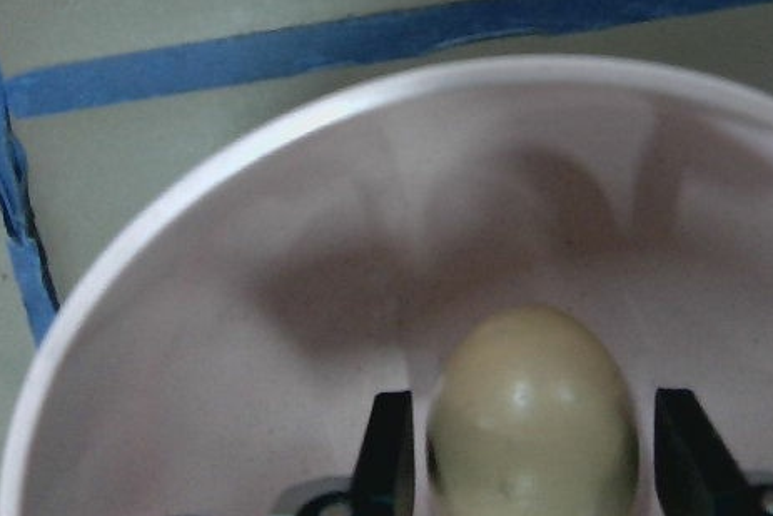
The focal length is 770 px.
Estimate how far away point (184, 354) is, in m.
0.132
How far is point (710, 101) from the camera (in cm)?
15.8
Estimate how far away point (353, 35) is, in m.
0.160
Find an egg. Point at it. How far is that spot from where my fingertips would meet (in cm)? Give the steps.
Where the fingertips would meet: pixel (532, 437), depth ≈ 16.0 cm
Egg: pixel (531, 433), depth ≈ 14.1 cm
Ahead = object depth − fingertip depth = 14.1 − 16.0 = -1.9 cm
Right of the fingertips ≈ -0.2 cm
Down from the fingertips ≈ -0.8 cm
Straight-line distance = √(ahead² + right² + down²) = √((-1.9)² + (-0.2)² + (-0.8)²) = 2.1 cm
